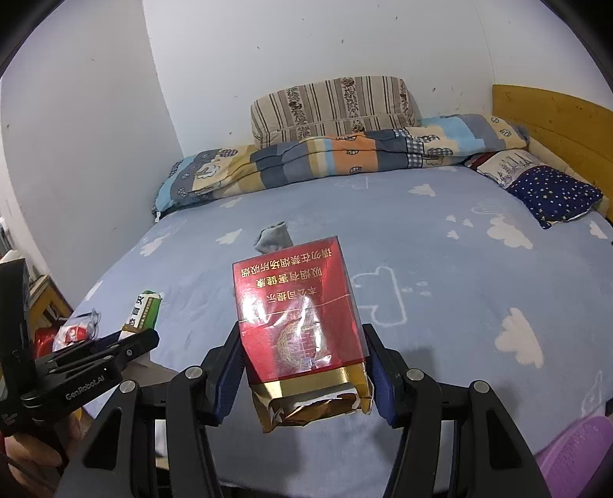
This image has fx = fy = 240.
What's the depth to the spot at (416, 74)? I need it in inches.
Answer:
34.9 in
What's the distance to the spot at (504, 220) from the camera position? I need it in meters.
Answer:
0.433 m
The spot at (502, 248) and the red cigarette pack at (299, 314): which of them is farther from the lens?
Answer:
the spot at (502, 248)
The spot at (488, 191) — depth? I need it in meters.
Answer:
0.577 m
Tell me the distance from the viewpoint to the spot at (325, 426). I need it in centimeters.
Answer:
20.7 cm
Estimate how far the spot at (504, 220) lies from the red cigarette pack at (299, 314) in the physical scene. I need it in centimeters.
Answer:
60.2 cm
